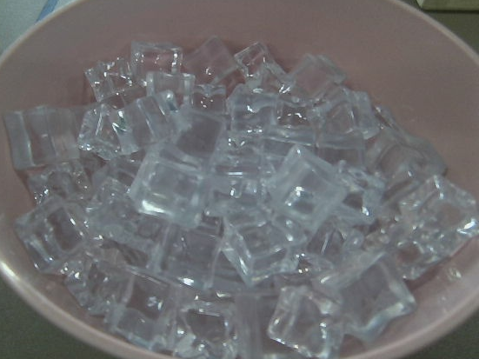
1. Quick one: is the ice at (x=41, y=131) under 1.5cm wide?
No
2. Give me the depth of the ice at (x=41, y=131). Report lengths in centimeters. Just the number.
17.3
